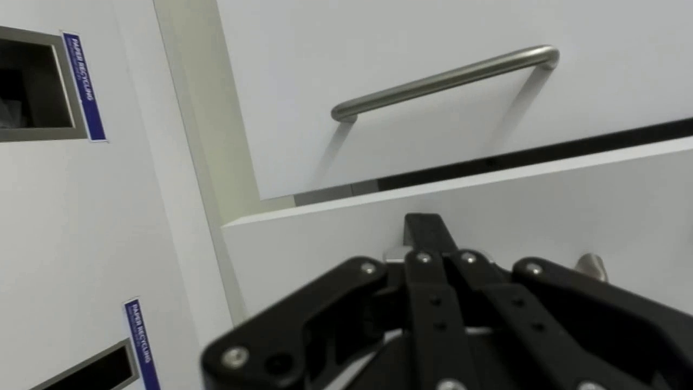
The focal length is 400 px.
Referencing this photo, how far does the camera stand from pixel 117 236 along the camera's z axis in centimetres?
67.4

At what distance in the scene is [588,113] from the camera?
0.663 ft

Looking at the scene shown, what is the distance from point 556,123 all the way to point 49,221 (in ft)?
2.21

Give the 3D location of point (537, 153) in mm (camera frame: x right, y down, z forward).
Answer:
(102, -23, 216)

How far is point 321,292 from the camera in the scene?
0.11 m

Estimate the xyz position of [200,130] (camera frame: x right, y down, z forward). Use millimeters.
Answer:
(-271, -119, 721)

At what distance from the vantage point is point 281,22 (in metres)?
0.24

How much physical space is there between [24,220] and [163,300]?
10.27 inches

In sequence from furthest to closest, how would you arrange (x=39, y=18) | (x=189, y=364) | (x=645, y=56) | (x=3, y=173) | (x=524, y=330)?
(x=189, y=364)
(x=39, y=18)
(x=3, y=173)
(x=645, y=56)
(x=524, y=330)

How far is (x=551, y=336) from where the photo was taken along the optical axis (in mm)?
85

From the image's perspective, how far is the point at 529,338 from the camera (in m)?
0.08

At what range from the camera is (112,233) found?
66.7cm

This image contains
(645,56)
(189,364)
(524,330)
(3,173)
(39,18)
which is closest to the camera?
(524,330)

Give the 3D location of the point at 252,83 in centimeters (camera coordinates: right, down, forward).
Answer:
(-6.1, -7.0, 24.8)

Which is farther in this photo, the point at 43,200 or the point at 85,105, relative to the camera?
the point at 85,105

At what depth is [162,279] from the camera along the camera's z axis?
737 millimetres

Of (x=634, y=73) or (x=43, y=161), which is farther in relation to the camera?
(x=43, y=161)

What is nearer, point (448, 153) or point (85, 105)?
point (448, 153)

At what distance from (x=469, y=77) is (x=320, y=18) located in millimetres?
93

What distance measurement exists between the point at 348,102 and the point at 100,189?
601mm

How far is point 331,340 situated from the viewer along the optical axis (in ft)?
0.35

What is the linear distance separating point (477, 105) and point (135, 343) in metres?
0.70

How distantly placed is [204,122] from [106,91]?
0.17 meters
